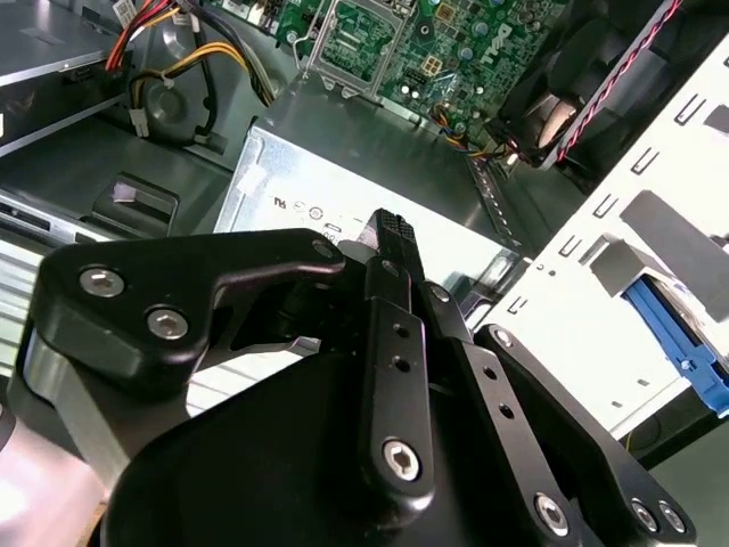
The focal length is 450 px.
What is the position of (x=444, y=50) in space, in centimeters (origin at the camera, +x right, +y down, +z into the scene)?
(5.4, -14.5, 29.5)

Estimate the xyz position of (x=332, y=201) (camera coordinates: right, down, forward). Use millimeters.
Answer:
(-14, -32, 207)

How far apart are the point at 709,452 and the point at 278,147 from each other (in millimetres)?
2108

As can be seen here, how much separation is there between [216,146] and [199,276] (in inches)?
11.55

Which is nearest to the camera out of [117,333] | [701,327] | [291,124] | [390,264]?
[117,333]

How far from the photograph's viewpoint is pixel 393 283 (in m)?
0.118

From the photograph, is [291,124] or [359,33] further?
[359,33]

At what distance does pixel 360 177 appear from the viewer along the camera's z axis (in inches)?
7.92

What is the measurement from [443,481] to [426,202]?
0.522 ft

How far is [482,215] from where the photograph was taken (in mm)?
239

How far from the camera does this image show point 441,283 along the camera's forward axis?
22.9cm

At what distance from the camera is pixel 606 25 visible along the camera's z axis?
19.3 cm

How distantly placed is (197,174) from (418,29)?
0.185 meters

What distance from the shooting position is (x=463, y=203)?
0.789 ft

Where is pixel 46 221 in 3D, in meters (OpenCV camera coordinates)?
(-0.149, -0.023, 0.209)

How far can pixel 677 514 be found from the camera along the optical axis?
0.273 feet

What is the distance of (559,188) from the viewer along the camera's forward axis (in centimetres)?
23.8

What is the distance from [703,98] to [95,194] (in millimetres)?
289

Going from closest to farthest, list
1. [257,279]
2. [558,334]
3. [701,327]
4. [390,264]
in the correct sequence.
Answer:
1. [257,279]
2. [390,264]
3. [701,327]
4. [558,334]

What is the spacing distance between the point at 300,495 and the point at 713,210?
1.401ft

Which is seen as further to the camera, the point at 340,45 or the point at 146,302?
the point at 340,45

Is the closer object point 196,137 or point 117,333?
point 117,333

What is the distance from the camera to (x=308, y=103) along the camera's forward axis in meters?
0.250
